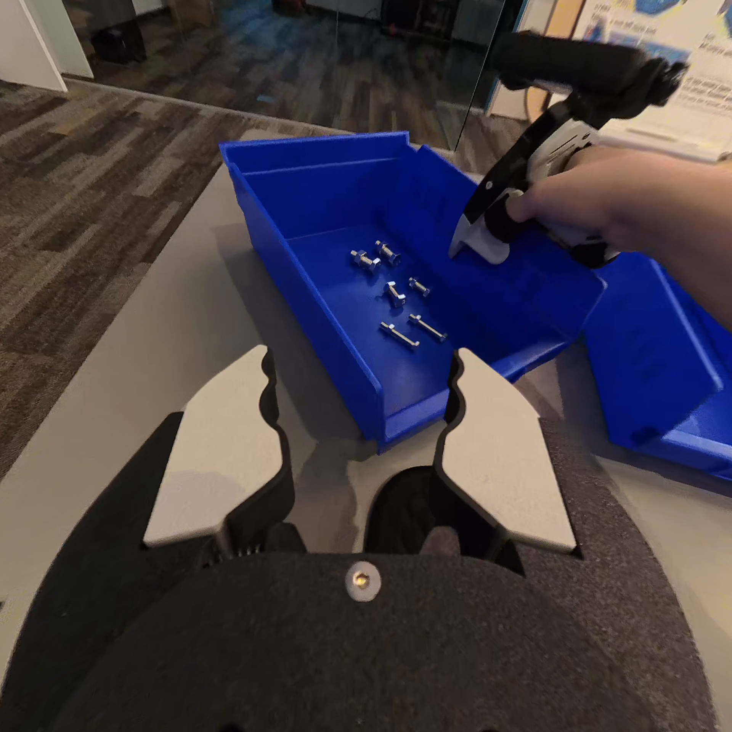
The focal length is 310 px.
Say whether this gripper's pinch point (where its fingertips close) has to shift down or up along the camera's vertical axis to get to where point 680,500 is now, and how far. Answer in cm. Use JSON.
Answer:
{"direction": "down", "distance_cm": 12.4}

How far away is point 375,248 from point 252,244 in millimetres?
146

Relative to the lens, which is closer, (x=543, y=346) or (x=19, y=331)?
(x=543, y=346)

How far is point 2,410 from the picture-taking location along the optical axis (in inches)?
34.77

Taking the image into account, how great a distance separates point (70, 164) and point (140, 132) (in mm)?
524

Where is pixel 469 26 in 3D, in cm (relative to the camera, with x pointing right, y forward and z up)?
(134.8, 398.5, 440.6)

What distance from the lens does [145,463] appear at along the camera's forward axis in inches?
2.85

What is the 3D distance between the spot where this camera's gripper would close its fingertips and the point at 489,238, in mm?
213

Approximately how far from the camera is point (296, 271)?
8.09 inches

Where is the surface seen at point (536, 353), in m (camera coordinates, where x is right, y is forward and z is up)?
(0.137, 0.246, 0.010)

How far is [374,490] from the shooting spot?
227mm

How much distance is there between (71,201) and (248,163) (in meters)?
1.829

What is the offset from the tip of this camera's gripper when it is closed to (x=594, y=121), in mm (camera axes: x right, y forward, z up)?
(167, 79, 170)

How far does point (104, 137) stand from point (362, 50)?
12.442 feet

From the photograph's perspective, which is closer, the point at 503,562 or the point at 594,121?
the point at 503,562

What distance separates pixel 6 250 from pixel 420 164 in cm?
175.1

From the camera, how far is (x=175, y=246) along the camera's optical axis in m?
0.337

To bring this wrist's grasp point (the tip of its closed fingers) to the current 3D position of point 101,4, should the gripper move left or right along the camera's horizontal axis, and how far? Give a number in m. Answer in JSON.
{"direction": "left", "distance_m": 1.975}

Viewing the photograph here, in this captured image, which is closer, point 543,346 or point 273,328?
point 543,346

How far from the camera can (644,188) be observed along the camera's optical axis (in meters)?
0.188

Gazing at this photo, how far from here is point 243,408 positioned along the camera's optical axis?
9.0 centimetres

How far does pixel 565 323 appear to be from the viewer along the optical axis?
0.864ft

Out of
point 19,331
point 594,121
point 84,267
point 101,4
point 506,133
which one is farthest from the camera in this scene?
point 506,133

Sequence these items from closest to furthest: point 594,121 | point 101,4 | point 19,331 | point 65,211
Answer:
point 594,121 → point 19,331 → point 65,211 → point 101,4

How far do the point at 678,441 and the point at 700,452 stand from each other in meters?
0.020

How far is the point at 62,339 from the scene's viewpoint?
1036mm

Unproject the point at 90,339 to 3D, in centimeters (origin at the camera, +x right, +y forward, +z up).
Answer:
(-94.6, 105.4, 9.1)
